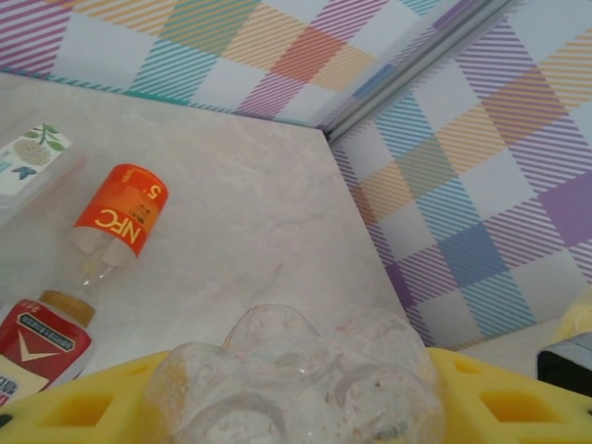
Relative to the camera, the surface at column 438, row 359 sits at a depth of 83 mm.
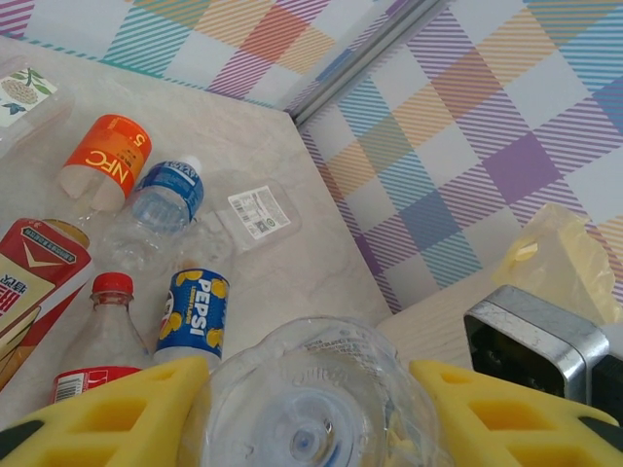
Relative to the camera, the surface at column 270, row 191 sits at a depth of 510 mm.
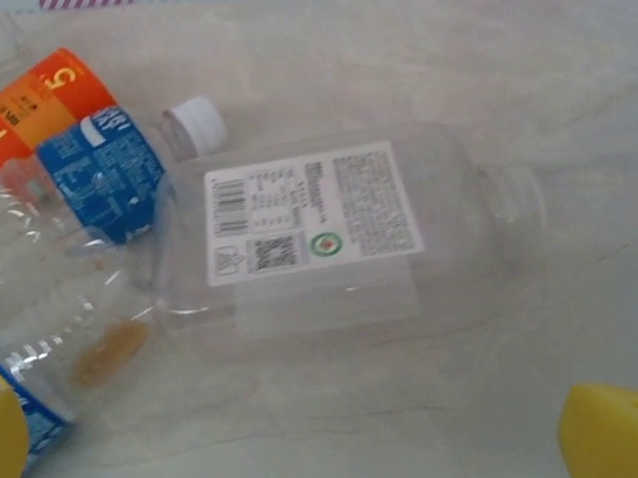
Relative to the camera, the surface at column 55, row 63 sits at a depth of 278 mm.
